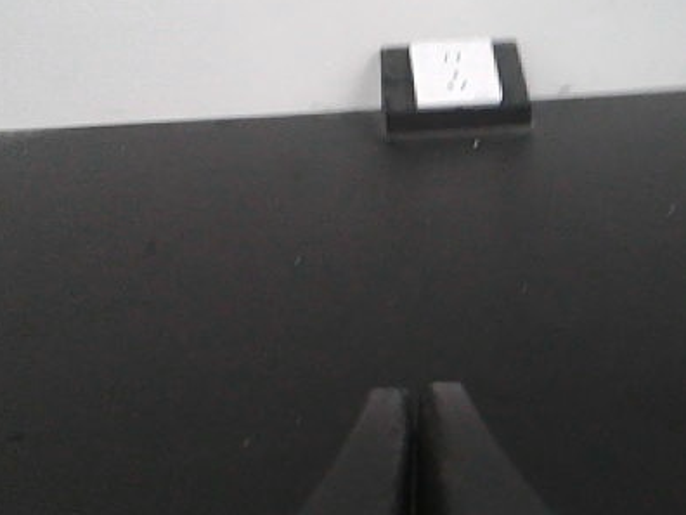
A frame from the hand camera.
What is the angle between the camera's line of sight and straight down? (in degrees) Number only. 62
